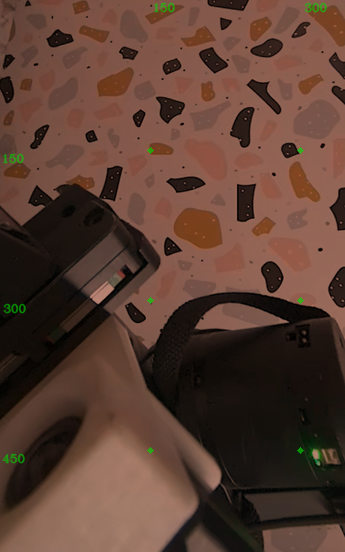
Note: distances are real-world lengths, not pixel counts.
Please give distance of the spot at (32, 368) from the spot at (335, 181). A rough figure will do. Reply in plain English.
Looks like 22 in.

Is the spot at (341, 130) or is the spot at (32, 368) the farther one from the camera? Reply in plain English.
It's the spot at (341, 130).

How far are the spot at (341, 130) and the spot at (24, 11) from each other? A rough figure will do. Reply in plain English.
Roughly 20 in in a straight line.

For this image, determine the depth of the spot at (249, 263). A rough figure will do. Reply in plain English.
Around 25 in.

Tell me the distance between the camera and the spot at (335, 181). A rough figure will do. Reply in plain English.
That's 24 in.

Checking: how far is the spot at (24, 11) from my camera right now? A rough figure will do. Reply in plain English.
Approximately 27 in.

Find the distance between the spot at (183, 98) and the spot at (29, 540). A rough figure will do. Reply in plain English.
About 25 in, straight-line.

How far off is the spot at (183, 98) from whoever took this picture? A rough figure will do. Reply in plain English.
It's 25 in away.

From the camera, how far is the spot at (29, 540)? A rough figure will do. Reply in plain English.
It's 3 in away.

